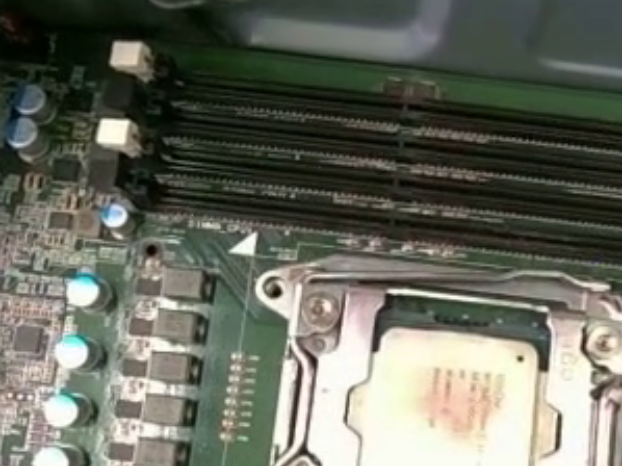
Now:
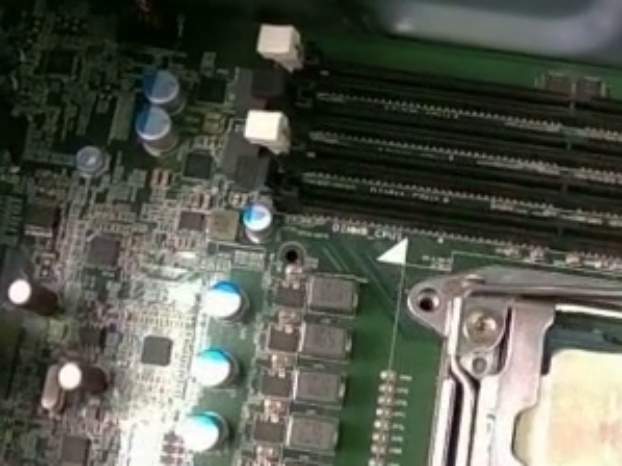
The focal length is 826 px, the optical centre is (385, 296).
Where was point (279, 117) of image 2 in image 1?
[128, 124]
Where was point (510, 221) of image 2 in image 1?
[350, 214]
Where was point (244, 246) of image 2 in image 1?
[108, 242]
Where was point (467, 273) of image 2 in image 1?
[309, 262]
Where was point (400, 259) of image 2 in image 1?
[250, 250]
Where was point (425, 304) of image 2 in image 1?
[274, 291]
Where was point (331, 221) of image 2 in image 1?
[188, 218]
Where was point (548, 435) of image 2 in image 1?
[378, 407]
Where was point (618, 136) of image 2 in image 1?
[450, 134]
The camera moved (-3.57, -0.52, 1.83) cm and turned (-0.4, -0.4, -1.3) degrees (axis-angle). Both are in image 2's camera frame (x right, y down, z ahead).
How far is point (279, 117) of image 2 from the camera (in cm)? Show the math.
In image 1: (128, 124)
Lens distortion: small
Without the rotation = (128, 124) rotated by (0.4, 0.4, 1.3) degrees = (138, 113)
Parallax in x = 138 − 279 = -141 px
Pixels from centre = 138 − 385 = -247 px
Depth = (focal length × move right − pixels from centre × move ahead) ÷ parallax = (826 × (-3.57) − (-247) × 1.83) ÷ (-141) = (-2948.82 − (-452.01)) ÷ (-141) = -2496.81 ÷ (-141) = 17.7 cm
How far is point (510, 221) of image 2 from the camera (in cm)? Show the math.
In image 1: (350, 214)
Lens distortion: small
Without the rotation = (350, 214) rotated by (0.4, 0.4, 1.3) degrees = (358, 207)
Parallax in x = 358 − 510 = -152 px
Pixels from centre = 358 − 385 = -27 px
Depth = (focal length × move right − pixels from centre × move ahead) ÷ parallax = (826 × (-3.57) − (-27) × 1.83) ÷ (-152) = (-2948.82 − (-49.41)) ÷ (-152) = -2899.41 ÷ (-152) = 19.1 cm
